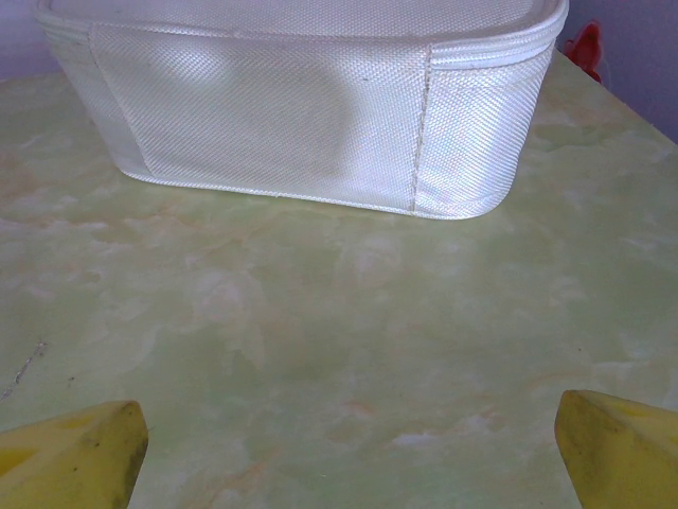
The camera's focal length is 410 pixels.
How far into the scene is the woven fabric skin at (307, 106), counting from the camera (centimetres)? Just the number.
18.4
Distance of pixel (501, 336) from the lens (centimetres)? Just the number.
17.4
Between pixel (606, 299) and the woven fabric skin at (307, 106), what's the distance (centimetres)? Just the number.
15.9
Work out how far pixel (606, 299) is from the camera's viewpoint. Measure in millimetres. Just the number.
183
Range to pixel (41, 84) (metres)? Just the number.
0.347
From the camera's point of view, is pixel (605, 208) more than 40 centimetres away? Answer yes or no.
No
